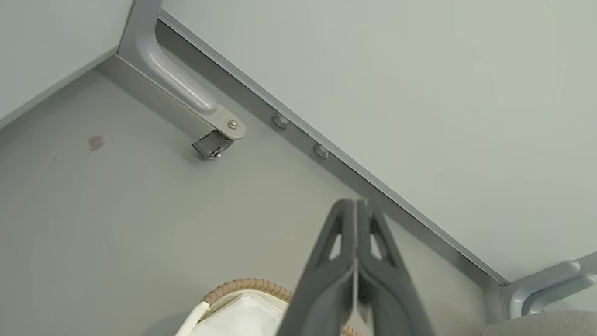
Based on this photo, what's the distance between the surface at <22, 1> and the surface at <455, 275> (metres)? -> Estimated: 0.890 metres.
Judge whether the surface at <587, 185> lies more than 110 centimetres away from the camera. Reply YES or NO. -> NO.
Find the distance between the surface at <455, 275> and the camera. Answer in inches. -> Estimated at 33.8 inches.
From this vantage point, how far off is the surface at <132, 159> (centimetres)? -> It's roughly 57.4 centimetres from the lens.
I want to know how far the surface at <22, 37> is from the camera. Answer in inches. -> I'd estimate 14.3 inches.
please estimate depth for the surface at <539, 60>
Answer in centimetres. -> I'd estimate 51.7 centimetres.
